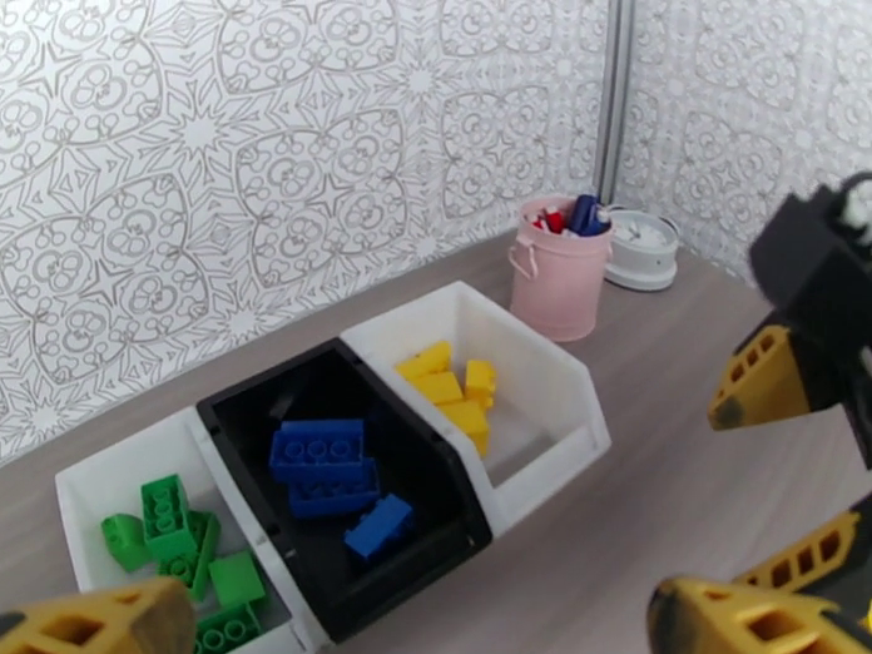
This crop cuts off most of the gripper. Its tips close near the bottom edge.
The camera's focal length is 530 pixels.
**Question:** How far are the tips of the gripper jaws from the black container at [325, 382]? Round it.
**Answer:** 12 inches.

**Question:** How far is the yellow brick at [446, 382] laterally from where the fingertips are? Round it.
**Answer:** Right 1 inch.

**Question:** If the gripper were to line up with the blue lego at [391, 519], would it shift left or right?
**Answer:** Left.

**Question:** How far back from the lens is the blue lego at [391, 519]? Round it.
**Answer:** 13 inches.

